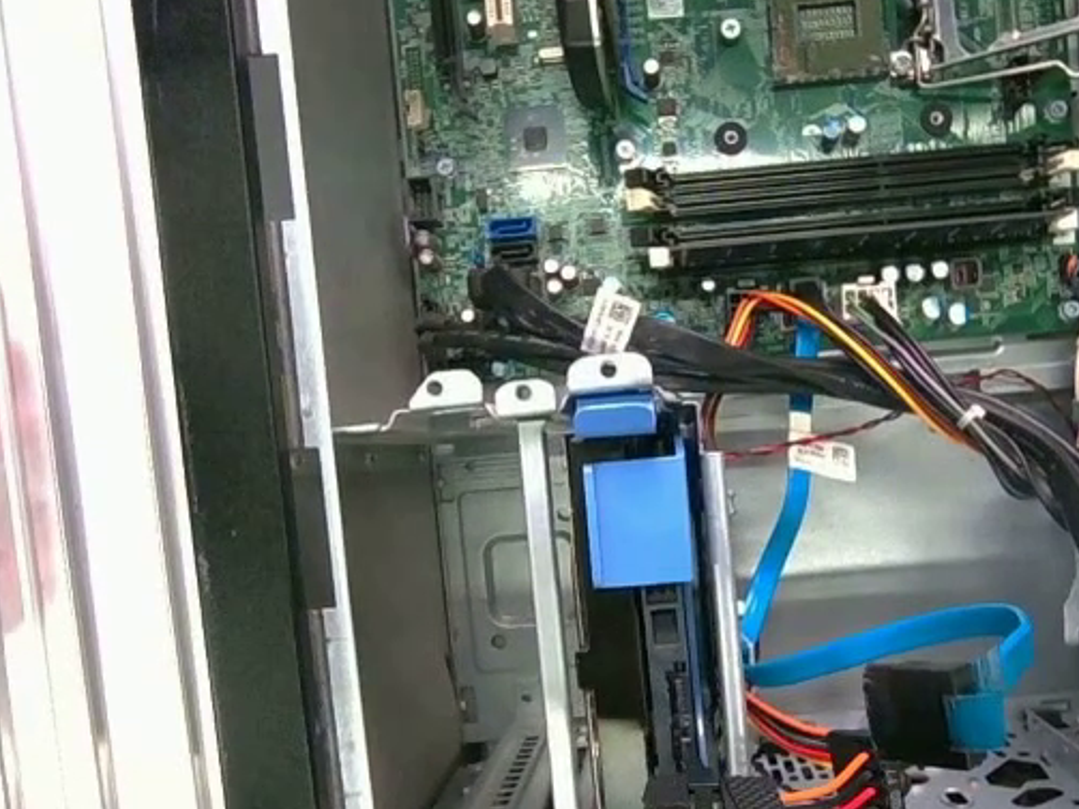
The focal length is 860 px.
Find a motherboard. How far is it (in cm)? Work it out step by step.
Pixel: (696, 134)
Edges: (404, 151), (1077, 151)
Size in pixels = 1077 - 404 = 673 px
Real size ~ 24.1 cm
Distance from the camera = focal length * real size / size in pixels = 860 * 24.1 / 673 = 30.8 cm
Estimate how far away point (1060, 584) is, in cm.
33.4
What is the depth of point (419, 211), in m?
0.307
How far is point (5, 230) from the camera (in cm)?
33.8
